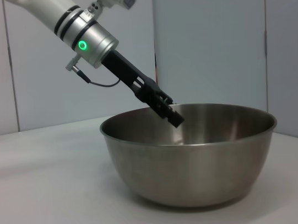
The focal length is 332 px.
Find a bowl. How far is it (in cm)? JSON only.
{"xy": [193, 163], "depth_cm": 33.6}
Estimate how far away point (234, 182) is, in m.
0.355
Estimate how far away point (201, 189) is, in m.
0.350
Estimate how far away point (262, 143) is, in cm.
35.3
